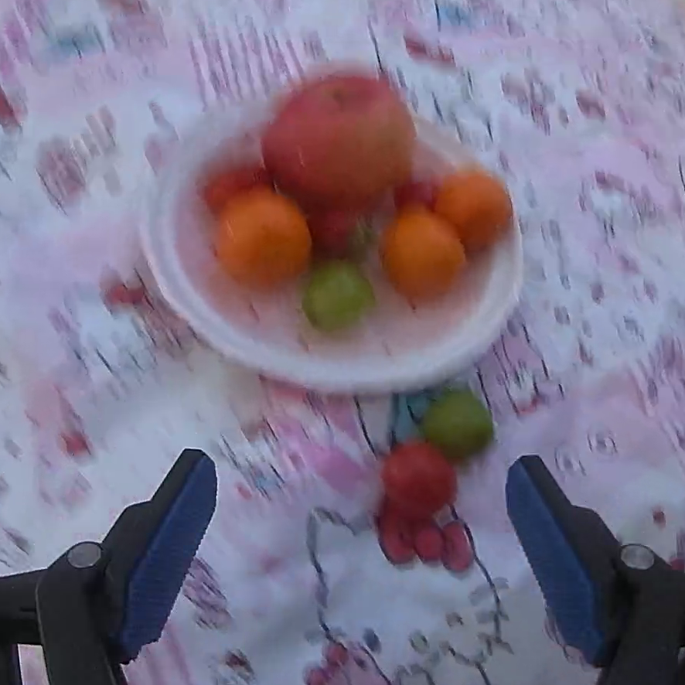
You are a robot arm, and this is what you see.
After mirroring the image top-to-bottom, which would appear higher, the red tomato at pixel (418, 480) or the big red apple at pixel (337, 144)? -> the red tomato
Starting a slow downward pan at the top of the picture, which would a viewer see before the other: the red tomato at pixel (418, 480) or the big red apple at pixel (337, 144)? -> the big red apple
